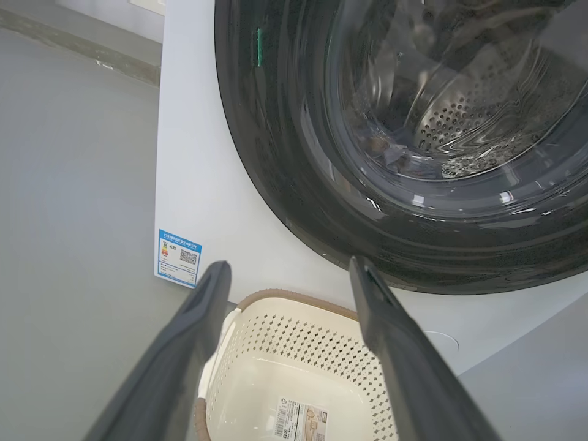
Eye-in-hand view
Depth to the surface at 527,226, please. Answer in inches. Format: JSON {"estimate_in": 11.9}
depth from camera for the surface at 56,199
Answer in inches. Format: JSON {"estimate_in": 22.3}
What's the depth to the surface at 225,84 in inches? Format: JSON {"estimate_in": 10.1}
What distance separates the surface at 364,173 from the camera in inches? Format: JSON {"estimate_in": 12.8}
